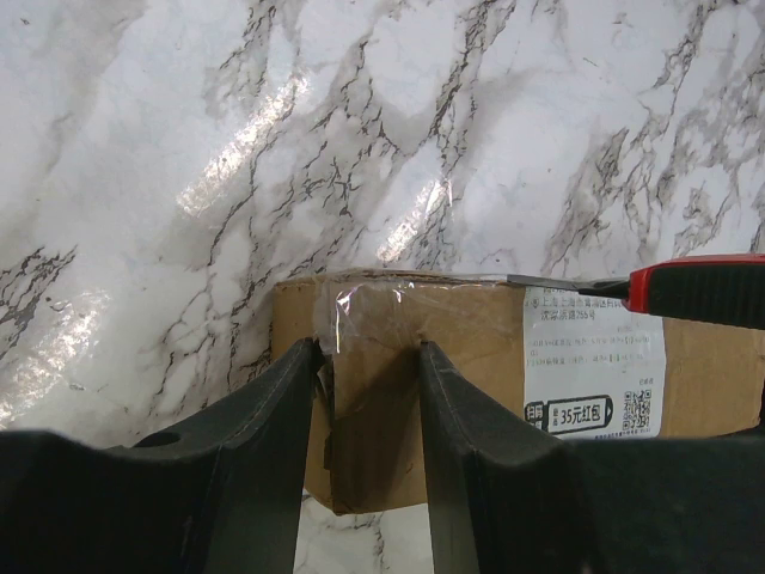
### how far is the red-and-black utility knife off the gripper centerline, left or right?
Right 8.8 cm.

